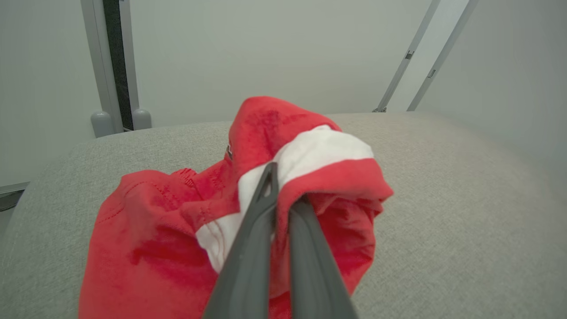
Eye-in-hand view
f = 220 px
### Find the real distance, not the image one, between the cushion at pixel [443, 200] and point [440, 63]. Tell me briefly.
~36.5 in

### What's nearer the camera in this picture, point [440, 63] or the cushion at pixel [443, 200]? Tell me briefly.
The cushion at pixel [443, 200], by the look of it.

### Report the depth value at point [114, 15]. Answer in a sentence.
It's 15.4 in away.

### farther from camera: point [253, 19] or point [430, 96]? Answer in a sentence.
Point [430, 96] is farther.

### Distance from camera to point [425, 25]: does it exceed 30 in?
yes

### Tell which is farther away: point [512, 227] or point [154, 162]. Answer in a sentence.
Point [512, 227] sits farther back.

